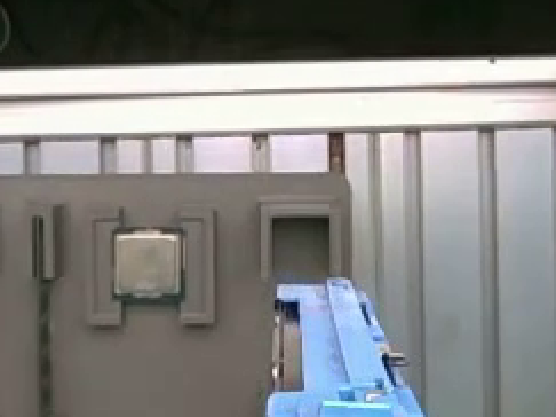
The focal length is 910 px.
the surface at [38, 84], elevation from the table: 0.0 cm
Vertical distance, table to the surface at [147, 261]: 2.1 cm
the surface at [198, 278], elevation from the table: 1.8 cm
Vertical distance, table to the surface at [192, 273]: 1.8 cm
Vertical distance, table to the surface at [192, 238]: 1.7 cm
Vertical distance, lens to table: 47.8 cm
